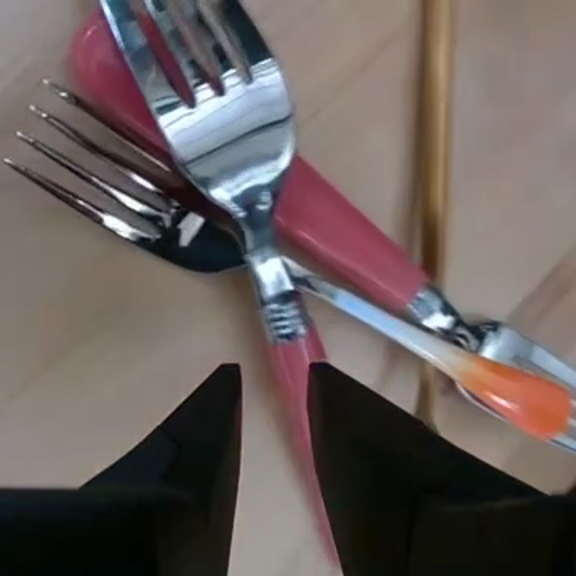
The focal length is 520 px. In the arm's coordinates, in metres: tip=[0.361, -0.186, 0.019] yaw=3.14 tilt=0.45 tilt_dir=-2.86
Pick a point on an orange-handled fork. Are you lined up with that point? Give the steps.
Orange-handled fork: at (516, 399)
Where the gripper would land: (221, 347)
Offset right in the image ≈ 0.087 m
Offset up in the image ≈ -0.023 m
Image right, in the arm's axes = (cos(yaw), sin(yaw)) = (cos(3.14), sin(3.14)) = (-1.000, 0.002)
Image up, in the arm's axes = (-sin(yaw), cos(yaw)) = (-0.002, -1.000)
Move = offset right * image right + offset up * image up = 0.087 * (-1.000, 0.002) + (-0.023) * (-0.002, -1.000) = (-0.087, 0.023) m
Target = tip + move = (0.361, -0.186) + (-0.087, 0.023) = (0.274, -0.163) m
Length of the move = sqrt((-0.087)^2 + 0.023^2) = 0.090 m
Lined up (within 0.02 m)? 0.090 >= 0.02, so no
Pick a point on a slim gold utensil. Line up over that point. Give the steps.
Slim gold utensil: at (436, 144)
Where the gripper would land: (221, 347)
Offset right in the image ≈ 0.062 m
Offset up in the image ≈ 0.051 m
Image right, in the arm's axes = (cos(yaw), sin(yaw)) = (cos(3.14), sin(3.14)) = (-1.000, 0.002)
Image up, in the arm's axes = (-sin(yaw), cos(yaw)) = (-0.002, -1.000)
Move = offset right * image right + offset up * image up = 0.062 * (-1.000, 0.002) + 0.051 * (-0.002, -1.000) = (-0.062, -0.051) m
Target = tip + move = (0.361, -0.186) + (-0.062, -0.051) = (0.299, -0.237) m
Length of the move = sqrt((-0.062)^2 + (-0.051)^2) = 0.080 m
Lined up to begin with (within 0.02 m)? 0.080 >= 0.02, so no
